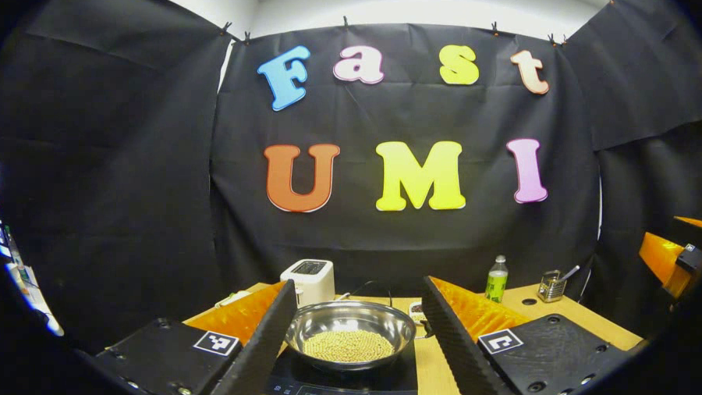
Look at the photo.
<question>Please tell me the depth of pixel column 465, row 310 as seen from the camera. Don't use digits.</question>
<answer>Ten centimetres</answer>
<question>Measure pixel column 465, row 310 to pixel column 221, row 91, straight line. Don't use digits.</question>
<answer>One hundred twenty-nine centimetres</answer>
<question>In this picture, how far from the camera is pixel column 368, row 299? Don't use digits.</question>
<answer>Eighty-two centimetres</answer>
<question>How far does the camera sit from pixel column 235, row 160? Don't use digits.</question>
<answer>Ninety-seven centimetres</answer>
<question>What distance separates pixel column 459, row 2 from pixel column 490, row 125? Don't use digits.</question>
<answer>One hundred five centimetres</answer>
